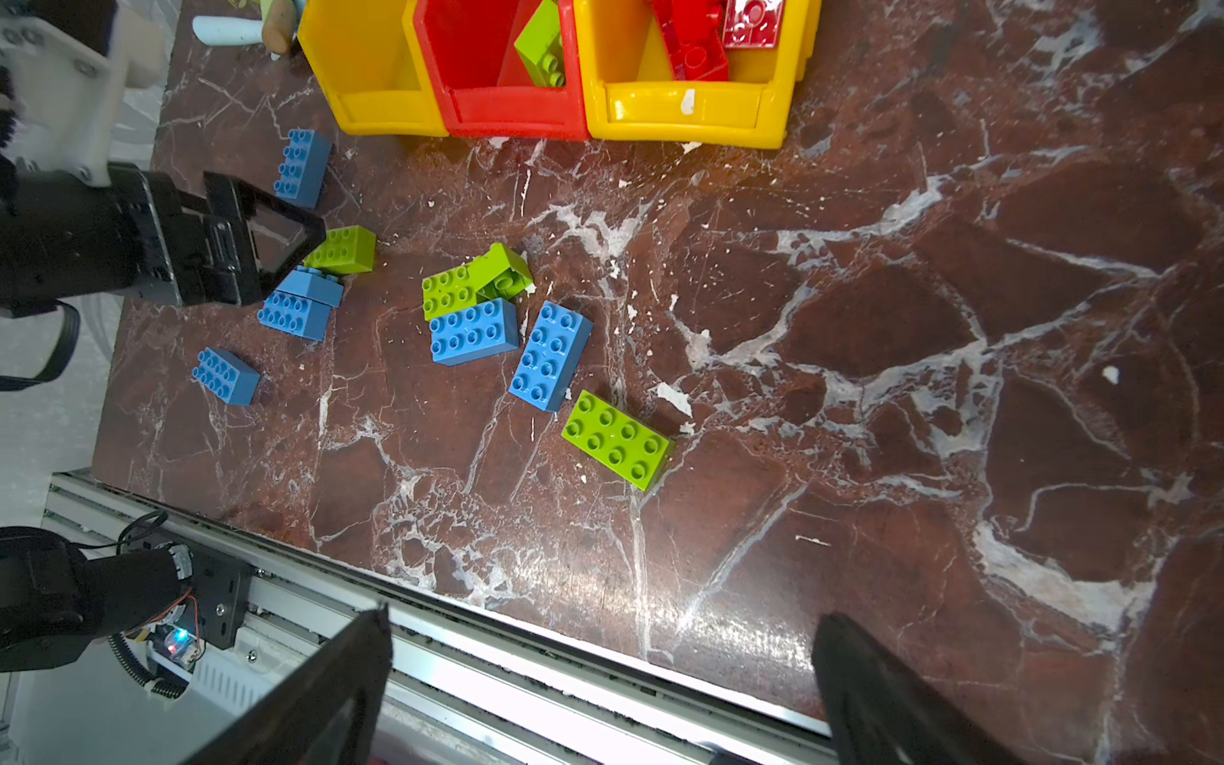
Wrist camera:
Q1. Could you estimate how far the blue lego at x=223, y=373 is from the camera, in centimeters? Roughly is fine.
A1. 41 centimeters

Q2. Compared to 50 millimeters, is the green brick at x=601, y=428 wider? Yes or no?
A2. no

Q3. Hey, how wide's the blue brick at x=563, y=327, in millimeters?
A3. 37 millimeters

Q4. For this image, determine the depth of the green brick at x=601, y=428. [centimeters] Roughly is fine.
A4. 27 centimeters

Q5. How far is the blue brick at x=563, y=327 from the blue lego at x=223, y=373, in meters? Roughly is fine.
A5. 0.36 meters

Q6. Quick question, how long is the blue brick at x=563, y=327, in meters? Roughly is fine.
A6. 0.06 meters

